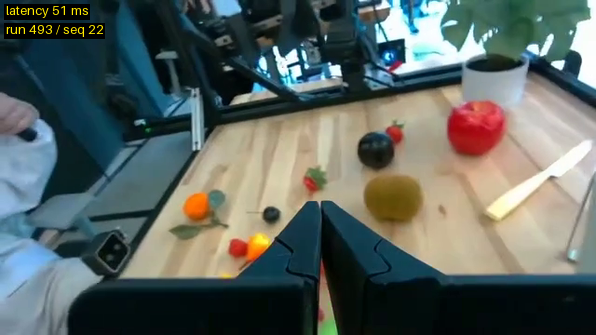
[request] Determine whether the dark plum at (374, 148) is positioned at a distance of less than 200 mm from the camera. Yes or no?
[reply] no
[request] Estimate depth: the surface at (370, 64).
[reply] approx. 699 mm
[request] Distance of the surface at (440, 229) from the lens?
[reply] approx. 365 mm
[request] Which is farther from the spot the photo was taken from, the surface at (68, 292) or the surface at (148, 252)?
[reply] the surface at (68, 292)
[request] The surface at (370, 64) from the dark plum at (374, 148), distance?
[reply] approx. 315 mm
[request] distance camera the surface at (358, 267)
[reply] approx. 63 mm
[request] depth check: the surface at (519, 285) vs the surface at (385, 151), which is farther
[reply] the surface at (385, 151)
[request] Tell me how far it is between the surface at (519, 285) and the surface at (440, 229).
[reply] approx. 367 mm
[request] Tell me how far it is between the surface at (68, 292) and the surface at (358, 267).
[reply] approx. 810 mm
